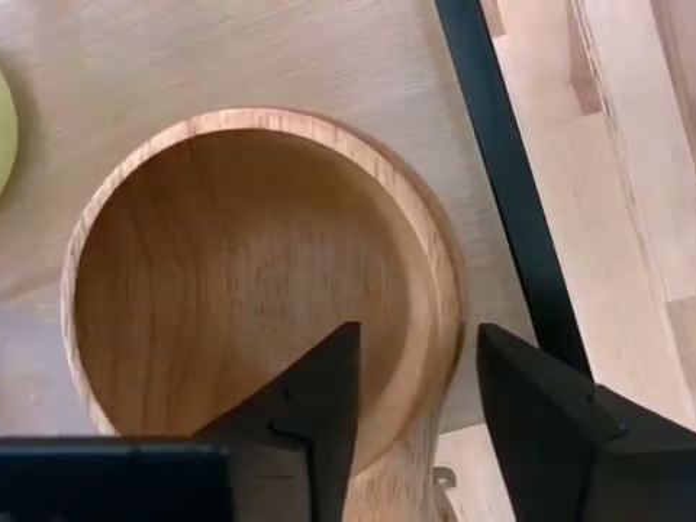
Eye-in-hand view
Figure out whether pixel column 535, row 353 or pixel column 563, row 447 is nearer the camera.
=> Pixel column 563, row 447
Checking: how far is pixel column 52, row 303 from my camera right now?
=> ~18.3 cm
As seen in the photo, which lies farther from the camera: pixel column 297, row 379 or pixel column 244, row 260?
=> Pixel column 244, row 260
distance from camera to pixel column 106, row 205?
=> ~10.8 cm
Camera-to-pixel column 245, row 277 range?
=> ~13.4 cm
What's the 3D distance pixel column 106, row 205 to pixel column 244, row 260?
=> ~3.8 cm
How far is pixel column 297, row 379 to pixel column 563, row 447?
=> ~4.1 cm
